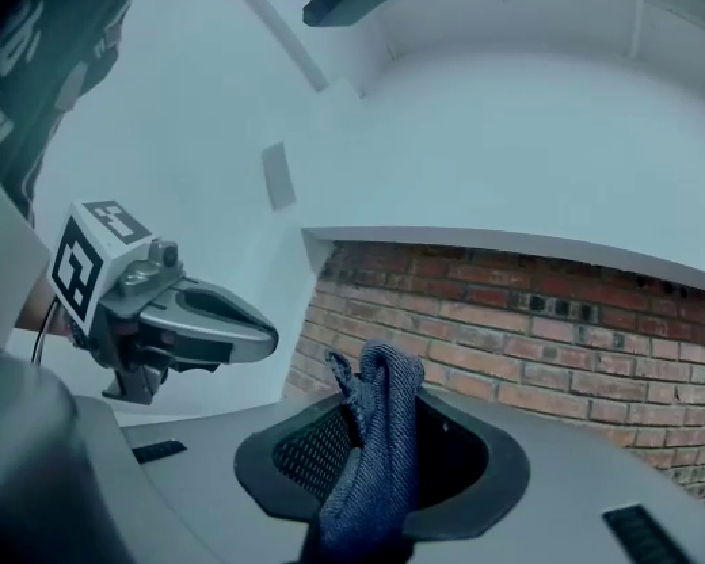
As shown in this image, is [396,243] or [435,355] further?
[396,243]

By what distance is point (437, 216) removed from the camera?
0.488m

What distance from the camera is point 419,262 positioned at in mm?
623

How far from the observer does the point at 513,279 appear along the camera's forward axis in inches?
17.94

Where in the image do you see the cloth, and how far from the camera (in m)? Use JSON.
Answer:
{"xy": [372, 454], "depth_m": 0.086}

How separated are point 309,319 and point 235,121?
2.554ft

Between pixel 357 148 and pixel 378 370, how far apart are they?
93.7 centimetres

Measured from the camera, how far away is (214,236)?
1.948ft

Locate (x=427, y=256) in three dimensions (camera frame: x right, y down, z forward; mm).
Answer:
(236, -81, 616)

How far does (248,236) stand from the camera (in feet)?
2.208

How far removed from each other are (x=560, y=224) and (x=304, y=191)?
79.5 centimetres

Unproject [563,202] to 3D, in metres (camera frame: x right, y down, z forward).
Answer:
(0.485, -0.195, 0.316)

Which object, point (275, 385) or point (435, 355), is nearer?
point (435, 355)

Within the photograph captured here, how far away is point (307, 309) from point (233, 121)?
0.751m

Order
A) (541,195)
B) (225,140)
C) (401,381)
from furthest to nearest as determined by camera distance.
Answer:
(225,140), (541,195), (401,381)

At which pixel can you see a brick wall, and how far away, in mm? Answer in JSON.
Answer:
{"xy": [552, 339], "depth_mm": 354}

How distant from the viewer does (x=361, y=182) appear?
694 millimetres

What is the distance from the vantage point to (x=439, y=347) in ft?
1.639

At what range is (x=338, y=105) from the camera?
79.2 cm
